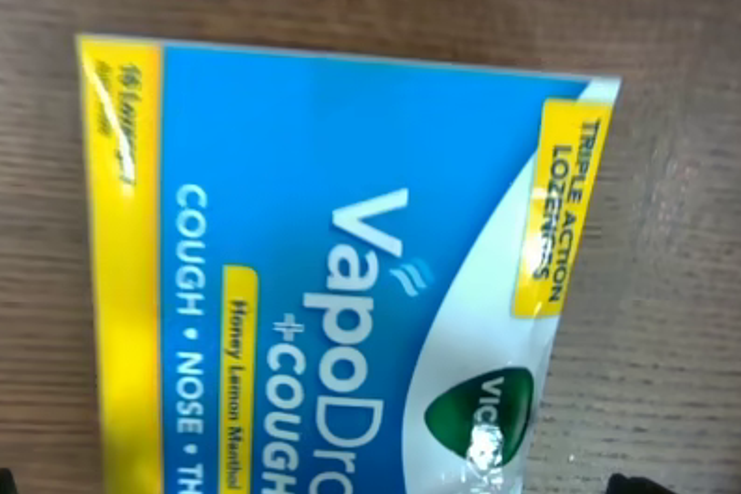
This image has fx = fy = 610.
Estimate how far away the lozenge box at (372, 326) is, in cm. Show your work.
True size ≈ 7.7 cm
Edges: (96, 326), (557, 326)
Size in pixels = 557 - 96 = 461 px
Distance from the camera = focal length * true size / size in pixels = 610 * 7.7 / 461 = 10.2 cm
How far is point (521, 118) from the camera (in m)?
0.092
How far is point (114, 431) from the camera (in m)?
0.106
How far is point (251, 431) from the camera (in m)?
0.104
